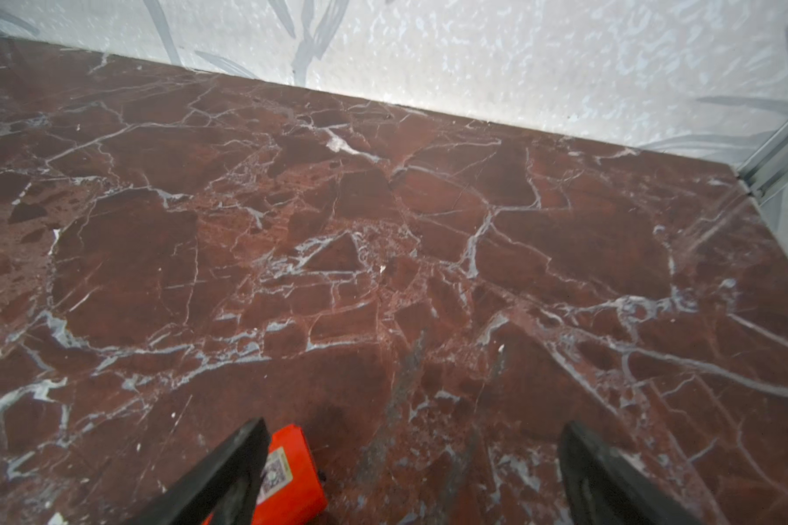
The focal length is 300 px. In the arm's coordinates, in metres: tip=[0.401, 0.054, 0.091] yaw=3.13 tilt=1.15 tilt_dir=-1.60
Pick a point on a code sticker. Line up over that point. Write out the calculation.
Code sticker: pixel (285, 474)
Going straight down, the gripper lands at: (405, 469)
Error right in the picture ≈ -0.054 m
Error up in the picture ≈ -0.006 m
Picture right, in the arm's axes = (cos(yaw), sin(yaw)) = (cos(3.13), sin(3.13)) = (-1.000, 0.012)
Picture up, in the arm's axes = (-sin(yaw), cos(yaw)) = (-0.012, -1.000)
Move = error right × picture right + error up × picture up = -0.054 × (-1.000, 0.012) + (-0.006) × (-0.012, -1.000) = (0.054, 0.005) m
Goal = tip + move = (0.401, 0.054) + (0.054, 0.005) = (0.455, 0.059) m
Length of the move = √(0.054² + 0.005²) = 0.054 m
Lined up before moving (within 0.02 m)? 0.054 ≥ 0.02, so no
